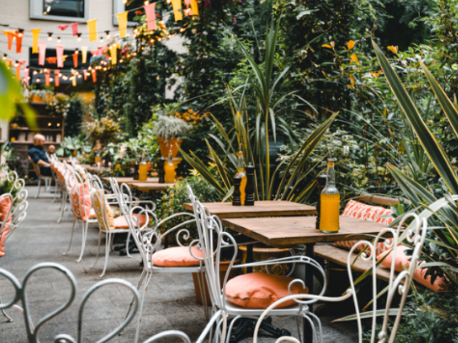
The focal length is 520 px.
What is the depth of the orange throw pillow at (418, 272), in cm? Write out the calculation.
Edge pixels: (379, 254), (447, 289)
Physical size: about 38.5 cm
Apparent size = sqrt((447 - 379)^2 + (289 - 254)^2) = 76 px
Distance from the camera = focal length * physical size / apparent size = 520 * 38.5 / 76 = 263.4 cm
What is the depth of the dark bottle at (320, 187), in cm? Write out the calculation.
Edge pixels: (320, 173), (319, 228)
Physical size: about 27.6 cm
Apparent size = sqrt((320 - 319)^2 + (228 - 173)^2) = 55 px
Distance from the camera = focal length * physical size / apparent size = 520 * 27.6 / 55 = 260.9 cm
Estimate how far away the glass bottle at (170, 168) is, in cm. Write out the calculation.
Edge pixels: (169, 154), (170, 183)
Physical size: about 30.1 cm
Apparent size = sqrt((170 - 169)^2 + (183 - 154)^2) = 29 px
Distance from the camera = focal length * physical size / apparent size = 520 * 30.1 / 29 = 539.7 cm
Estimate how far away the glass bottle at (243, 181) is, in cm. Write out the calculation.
Edge pixels: (238, 151), (244, 204)
Physical size: about 35.4 cm
Apparent size = sqrt((244 - 238)^2 + (204 - 151)^2) = 53 px
Distance from the camera = focal length * physical size / apparent size = 520 * 35.4 / 53 = 347.3 cm
